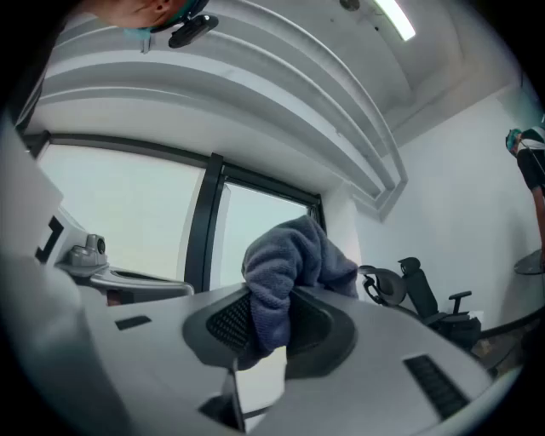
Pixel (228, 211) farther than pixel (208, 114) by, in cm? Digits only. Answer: 37.3
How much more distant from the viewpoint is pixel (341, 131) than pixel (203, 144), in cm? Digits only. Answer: 13.4
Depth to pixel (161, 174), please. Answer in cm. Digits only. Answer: 59.2
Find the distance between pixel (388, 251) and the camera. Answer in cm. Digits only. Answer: 130.8
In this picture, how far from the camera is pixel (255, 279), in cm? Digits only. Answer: 8.5
